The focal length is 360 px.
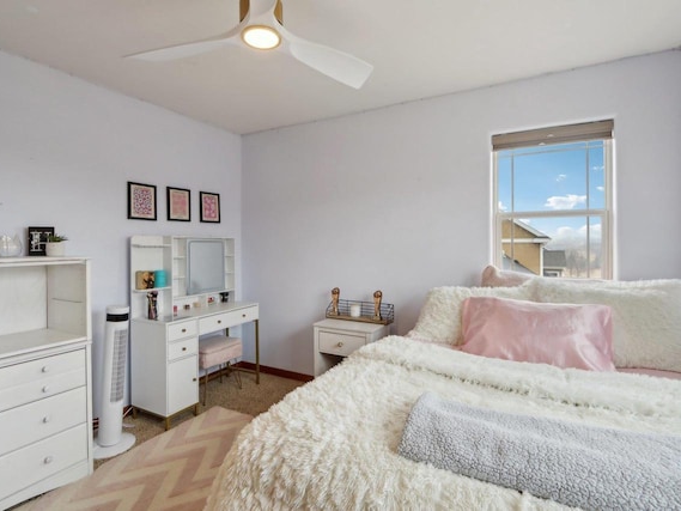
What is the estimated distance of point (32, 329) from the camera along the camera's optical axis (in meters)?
2.19

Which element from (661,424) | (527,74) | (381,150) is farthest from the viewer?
(381,150)

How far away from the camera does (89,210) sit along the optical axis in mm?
2535

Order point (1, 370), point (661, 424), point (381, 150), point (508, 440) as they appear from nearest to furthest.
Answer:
1. point (508, 440)
2. point (661, 424)
3. point (1, 370)
4. point (381, 150)

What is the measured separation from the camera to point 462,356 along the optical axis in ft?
5.76

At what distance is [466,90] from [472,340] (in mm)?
1882

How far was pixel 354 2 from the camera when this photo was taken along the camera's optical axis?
1722 mm

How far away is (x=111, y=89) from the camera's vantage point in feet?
8.65

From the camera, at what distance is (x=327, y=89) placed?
2687mm

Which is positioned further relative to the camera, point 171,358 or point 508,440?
point 171,358

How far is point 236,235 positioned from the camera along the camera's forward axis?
3760mm

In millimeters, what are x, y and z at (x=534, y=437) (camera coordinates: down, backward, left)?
(477, -950, -508)

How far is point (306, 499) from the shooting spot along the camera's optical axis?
913 millimetres

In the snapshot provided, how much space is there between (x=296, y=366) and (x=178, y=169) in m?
2.13

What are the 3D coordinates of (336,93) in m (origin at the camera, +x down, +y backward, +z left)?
(-1.24, -2.77, 0.03)

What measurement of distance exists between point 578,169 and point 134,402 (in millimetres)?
3643

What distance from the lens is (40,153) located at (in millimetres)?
2278

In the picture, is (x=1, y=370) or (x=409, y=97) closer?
(x=1, y=370)

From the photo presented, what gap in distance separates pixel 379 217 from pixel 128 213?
6.60ft

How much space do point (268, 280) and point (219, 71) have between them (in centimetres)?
195

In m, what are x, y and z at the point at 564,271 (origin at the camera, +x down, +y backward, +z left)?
(0.11, -2.55, -1.58)

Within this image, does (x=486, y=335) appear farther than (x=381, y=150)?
No

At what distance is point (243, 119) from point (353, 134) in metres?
1.03
